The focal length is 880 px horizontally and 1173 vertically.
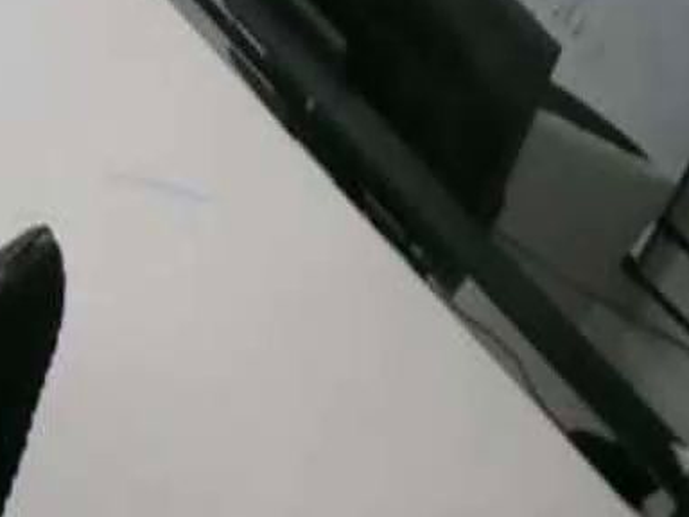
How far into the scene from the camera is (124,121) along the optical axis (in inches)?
38.47

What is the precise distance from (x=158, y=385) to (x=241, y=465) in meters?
0.11

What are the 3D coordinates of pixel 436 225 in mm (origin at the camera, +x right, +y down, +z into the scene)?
(116, -32, 1080)

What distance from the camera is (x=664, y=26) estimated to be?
9.749 feet

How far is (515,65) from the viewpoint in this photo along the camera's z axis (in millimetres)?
941

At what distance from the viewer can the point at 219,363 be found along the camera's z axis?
0.94 meters

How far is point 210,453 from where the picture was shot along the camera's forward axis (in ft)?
3.06

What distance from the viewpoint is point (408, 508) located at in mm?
919

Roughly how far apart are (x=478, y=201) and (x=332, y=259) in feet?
0.85

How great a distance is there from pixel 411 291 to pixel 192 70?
307mm

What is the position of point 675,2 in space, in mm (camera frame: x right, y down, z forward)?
(1156, -667, 2979)

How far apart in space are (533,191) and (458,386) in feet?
3.74

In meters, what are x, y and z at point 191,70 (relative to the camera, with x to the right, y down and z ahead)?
(-0.172, -0.159, 0.978)

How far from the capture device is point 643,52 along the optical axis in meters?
2.96

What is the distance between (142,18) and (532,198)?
1.24 m

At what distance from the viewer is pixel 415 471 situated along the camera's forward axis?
92.5 cm

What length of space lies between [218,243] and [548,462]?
38.9cm

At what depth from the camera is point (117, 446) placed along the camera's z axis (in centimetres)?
93.8
